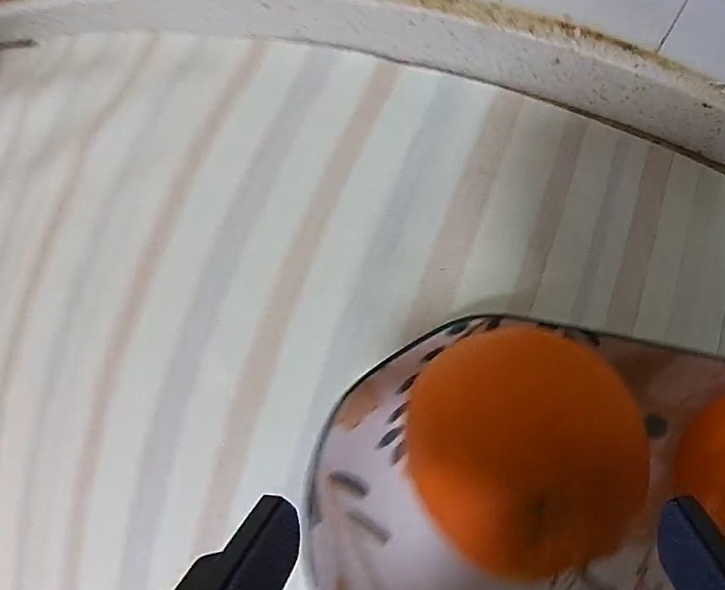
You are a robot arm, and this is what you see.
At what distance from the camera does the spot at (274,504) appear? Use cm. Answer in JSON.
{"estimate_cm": 10.3}

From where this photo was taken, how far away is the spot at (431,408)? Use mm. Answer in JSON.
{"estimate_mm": 147}

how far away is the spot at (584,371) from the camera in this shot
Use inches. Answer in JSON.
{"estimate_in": 5.1}

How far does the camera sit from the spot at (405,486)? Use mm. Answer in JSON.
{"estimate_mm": 193}

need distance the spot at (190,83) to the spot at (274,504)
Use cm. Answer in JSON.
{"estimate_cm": 24.6}

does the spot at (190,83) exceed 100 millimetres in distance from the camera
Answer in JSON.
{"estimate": true}

